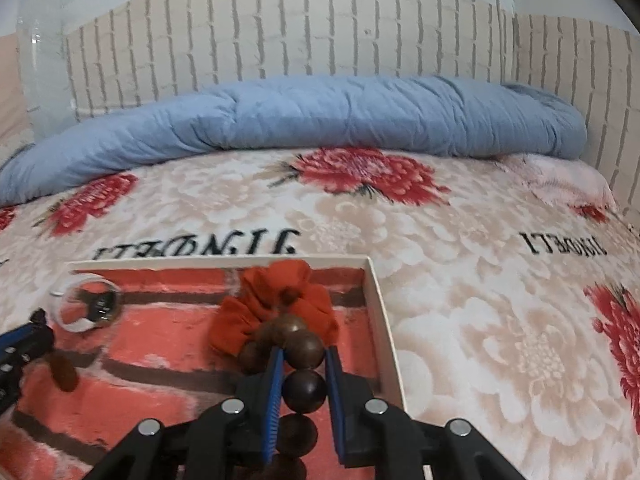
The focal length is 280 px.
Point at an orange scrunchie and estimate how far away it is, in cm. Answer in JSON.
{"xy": [280, 285], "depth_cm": 19.5}
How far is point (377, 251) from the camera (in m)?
0.272
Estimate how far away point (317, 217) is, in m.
0.328
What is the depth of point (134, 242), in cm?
31.5
